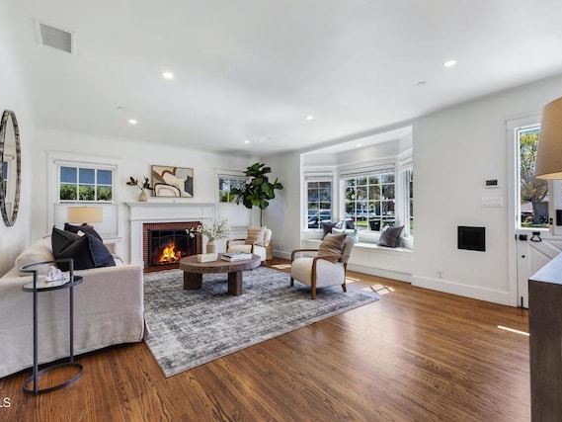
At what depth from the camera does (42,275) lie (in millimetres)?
2251

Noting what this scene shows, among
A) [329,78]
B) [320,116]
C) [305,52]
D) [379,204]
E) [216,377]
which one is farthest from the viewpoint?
[379,204]

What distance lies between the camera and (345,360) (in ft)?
7.32

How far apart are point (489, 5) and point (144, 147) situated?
5764 mm

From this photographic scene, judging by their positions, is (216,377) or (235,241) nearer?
(216,377)

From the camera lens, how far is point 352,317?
10.1 ft

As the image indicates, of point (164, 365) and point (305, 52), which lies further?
point (305, 52)

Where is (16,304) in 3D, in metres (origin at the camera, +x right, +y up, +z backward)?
(-1.90, -0.67, -2.05)

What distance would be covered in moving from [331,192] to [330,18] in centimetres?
457

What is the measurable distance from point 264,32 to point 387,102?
209cm

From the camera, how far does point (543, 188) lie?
323 centimetres

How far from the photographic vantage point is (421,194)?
14.1 feet

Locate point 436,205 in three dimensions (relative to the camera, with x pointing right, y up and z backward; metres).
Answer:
(2.27, 0.09, -4.10)

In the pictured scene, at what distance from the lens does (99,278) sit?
235 cm

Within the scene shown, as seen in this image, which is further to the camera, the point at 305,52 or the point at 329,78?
the point at 329,78

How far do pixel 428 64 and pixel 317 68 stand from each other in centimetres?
108

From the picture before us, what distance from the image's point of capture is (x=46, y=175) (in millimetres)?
4857

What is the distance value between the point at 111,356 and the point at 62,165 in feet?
13.6

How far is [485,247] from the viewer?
3597mm

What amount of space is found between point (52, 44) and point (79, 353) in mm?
2601

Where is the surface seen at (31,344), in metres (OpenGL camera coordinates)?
(-1.83, -0.98, -2.09)

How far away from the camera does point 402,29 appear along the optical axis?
2.24 m

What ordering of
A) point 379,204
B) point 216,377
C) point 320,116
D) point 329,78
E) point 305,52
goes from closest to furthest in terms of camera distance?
point 216,377 → point 305,52 → point 329,78 → point 320,116 → point 379,204
